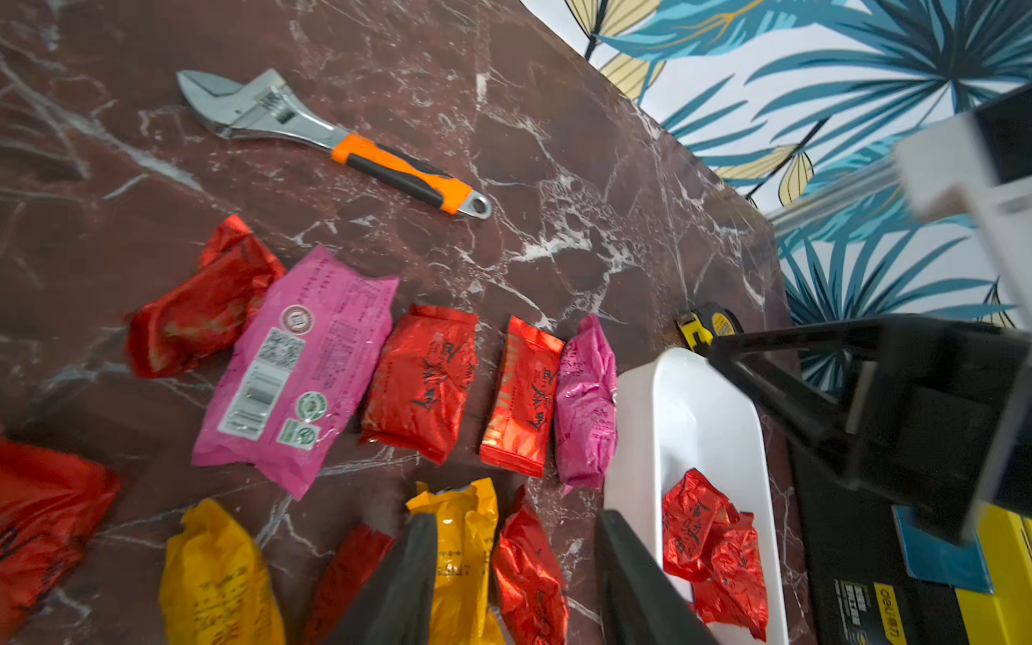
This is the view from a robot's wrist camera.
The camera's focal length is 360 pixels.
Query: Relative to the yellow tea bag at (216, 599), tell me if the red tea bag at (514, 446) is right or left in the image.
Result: right
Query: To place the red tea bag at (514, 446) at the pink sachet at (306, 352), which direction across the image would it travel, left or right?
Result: left
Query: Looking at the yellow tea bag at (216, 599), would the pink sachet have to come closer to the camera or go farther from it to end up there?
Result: closer
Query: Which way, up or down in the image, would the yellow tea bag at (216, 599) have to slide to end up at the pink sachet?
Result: up
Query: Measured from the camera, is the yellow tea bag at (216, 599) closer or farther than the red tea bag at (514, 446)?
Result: closer
